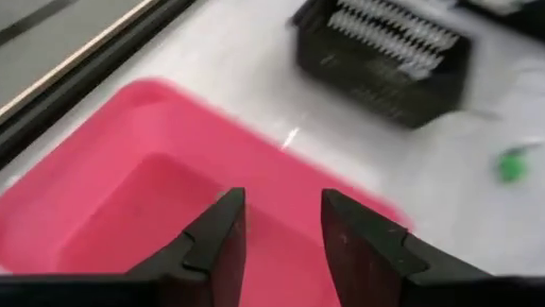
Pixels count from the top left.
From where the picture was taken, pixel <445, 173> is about 30.2 cm away.
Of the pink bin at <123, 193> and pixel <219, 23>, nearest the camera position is the pink bin at <123, 193>.
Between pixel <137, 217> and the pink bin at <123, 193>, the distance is 2.0 cm.
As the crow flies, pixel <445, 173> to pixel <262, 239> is 17.3 cm.
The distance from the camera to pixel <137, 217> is 22.5 cm.
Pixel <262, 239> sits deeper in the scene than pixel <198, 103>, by 3.3 cm.
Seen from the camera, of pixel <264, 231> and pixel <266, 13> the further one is pixel <266, 13>.
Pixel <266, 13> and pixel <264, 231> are 24.3 cm apart.
